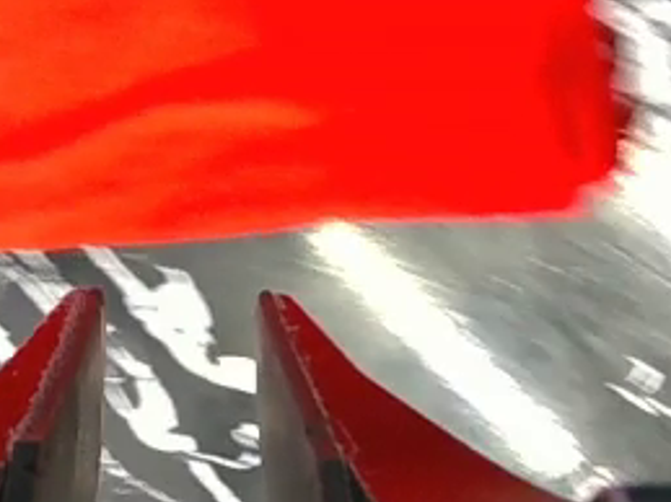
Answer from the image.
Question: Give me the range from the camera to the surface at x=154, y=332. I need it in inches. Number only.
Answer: 11.3

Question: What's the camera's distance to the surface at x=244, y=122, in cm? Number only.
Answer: 23.4

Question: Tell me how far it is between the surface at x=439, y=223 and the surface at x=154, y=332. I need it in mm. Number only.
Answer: 99

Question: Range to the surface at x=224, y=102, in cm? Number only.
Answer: 23.4

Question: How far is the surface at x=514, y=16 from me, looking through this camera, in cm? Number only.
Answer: 19.7

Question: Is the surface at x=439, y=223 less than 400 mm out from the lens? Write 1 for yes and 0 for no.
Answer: 1

